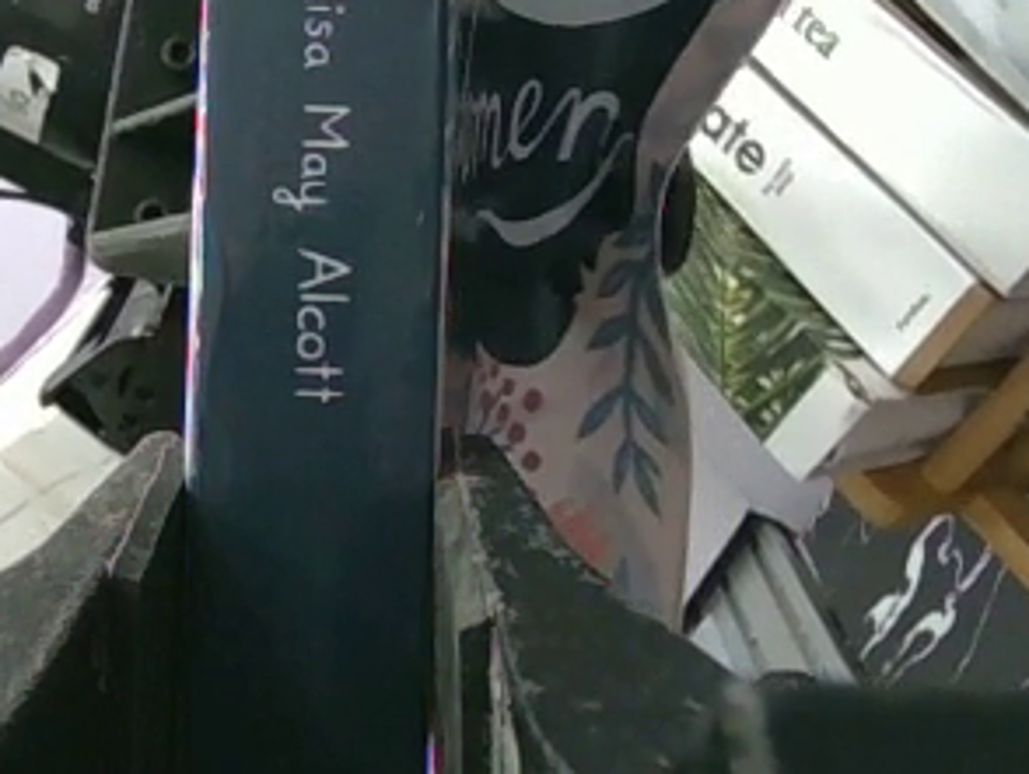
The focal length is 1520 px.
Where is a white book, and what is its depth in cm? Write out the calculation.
Location: (897, 288)
Opposite edges: (813, 296), (891, 197)
Span in the image = √((891 - 813)² + (296 - 197)²) = 126 px
Real span ≈ 4.0 cm
Distance = focal length · real span / span in the image = 1520 · 4.0 / 126 = 48.3 cm
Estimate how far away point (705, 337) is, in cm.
51.5
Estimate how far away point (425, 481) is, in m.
0.13
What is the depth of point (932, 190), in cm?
47.0
